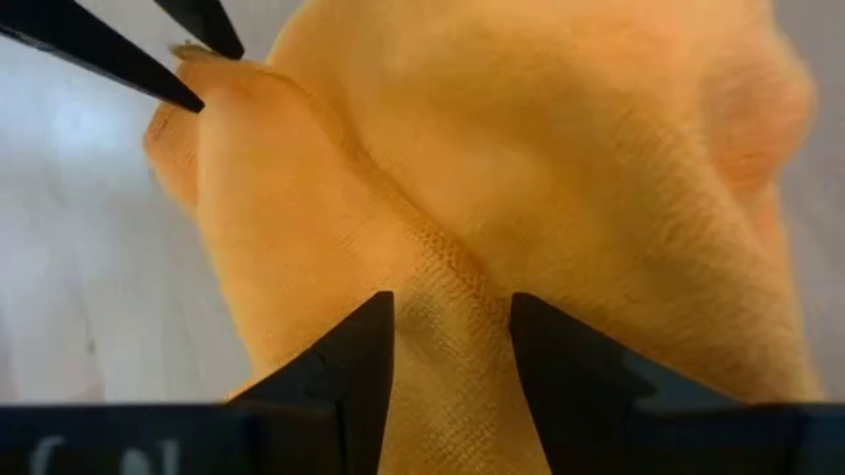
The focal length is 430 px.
the towel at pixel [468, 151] in-plane TCP correction: right 0 cm; up 4 cm
the towel ahead of fingertips along the approach axis: 2 cm
